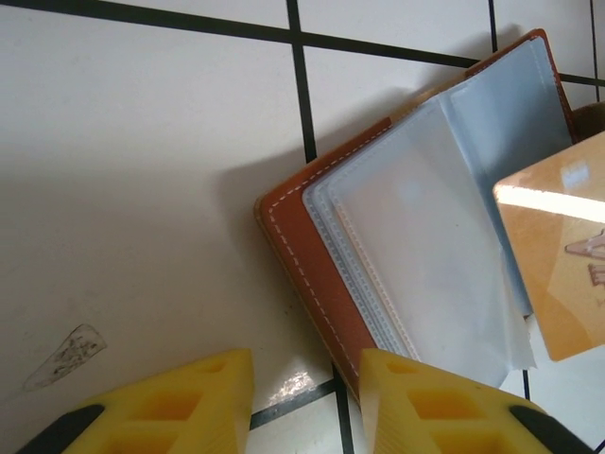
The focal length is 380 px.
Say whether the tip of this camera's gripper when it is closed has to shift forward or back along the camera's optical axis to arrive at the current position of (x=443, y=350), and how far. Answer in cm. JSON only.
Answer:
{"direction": "forward", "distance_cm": 2.0}

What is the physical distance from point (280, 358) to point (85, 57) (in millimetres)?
84

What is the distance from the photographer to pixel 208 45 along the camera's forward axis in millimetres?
90

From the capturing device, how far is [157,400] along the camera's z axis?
0.232ft

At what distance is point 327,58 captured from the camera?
10.9 cm

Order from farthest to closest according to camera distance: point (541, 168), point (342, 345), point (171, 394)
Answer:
point (541, 168), point (342, 345), point (171, 394)

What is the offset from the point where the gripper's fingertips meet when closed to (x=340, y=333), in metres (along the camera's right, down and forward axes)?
(0.009, -0.008, 0.000)

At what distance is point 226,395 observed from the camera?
68 millimetres

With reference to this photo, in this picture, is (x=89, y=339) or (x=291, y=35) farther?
(x=291, y=35)

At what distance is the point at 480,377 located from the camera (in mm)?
123

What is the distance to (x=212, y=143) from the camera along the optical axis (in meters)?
0.091

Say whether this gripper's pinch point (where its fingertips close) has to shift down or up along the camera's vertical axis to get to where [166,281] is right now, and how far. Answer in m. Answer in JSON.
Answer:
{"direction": "up", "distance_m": 0.022}

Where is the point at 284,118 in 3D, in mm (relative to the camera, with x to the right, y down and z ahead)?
(-5, -30, 101)

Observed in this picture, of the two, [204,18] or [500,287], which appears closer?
[204,18]

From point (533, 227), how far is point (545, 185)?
0.015 meters

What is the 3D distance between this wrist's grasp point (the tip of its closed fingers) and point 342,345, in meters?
0.010

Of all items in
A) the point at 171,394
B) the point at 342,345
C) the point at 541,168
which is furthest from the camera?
the point at 541,168

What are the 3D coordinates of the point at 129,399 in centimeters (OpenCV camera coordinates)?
(-3.0, 3.0, 6.6)

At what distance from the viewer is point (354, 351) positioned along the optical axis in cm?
9.6

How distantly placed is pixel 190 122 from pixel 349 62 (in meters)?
0.055

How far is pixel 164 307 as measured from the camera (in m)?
0.085

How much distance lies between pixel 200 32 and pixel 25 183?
5.1 cm

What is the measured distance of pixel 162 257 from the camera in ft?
0.277

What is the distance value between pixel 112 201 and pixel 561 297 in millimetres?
155

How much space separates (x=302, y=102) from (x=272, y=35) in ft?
0.063

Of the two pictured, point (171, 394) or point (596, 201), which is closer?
point (171, 394)

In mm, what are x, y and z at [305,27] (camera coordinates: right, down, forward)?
(1, -57, 105)
